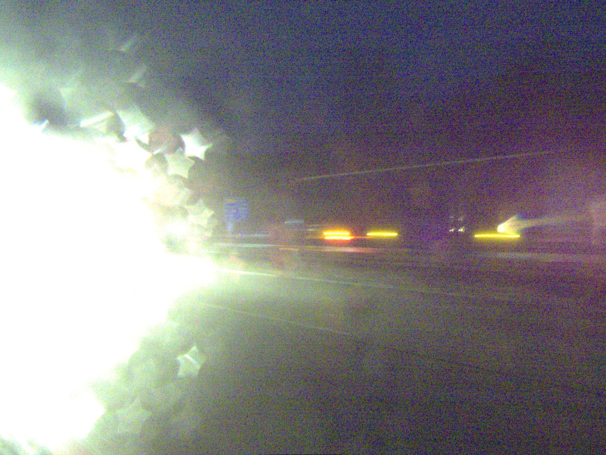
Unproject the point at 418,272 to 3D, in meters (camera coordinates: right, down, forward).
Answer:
(3.18, 1.21, 10.35)

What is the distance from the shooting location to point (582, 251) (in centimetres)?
943

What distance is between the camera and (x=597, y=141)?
520 inches

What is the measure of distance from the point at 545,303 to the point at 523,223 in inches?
327

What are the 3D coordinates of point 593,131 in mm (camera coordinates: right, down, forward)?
(10289, -3296, 13249)

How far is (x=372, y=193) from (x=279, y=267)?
308 inches

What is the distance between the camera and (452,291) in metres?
8.93

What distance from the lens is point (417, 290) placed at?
940 cm

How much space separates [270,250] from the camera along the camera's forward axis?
13650mm

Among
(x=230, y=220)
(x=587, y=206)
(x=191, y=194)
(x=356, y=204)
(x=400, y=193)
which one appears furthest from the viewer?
(x=191, y=194)

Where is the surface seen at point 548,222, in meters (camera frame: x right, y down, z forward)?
(9.33, -0.20, 14.23)

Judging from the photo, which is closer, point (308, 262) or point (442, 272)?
point (442, 272)

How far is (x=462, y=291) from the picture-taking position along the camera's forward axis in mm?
8795

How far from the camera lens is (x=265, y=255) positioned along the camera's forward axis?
45.6ft

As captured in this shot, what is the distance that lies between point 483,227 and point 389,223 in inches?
172

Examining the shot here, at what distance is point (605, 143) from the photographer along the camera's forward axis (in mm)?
13083

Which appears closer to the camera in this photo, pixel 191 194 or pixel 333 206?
pixel 333 206

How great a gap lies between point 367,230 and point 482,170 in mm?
6082

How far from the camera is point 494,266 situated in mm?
8770

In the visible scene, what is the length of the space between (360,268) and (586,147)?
9.49 meters

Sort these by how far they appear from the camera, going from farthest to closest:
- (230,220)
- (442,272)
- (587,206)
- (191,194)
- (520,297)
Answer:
(191,194) > (230,220) > (587,206) > (442,272) > (520,297)

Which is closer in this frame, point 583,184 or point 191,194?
point 583,184

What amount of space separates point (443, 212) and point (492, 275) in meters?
8.07
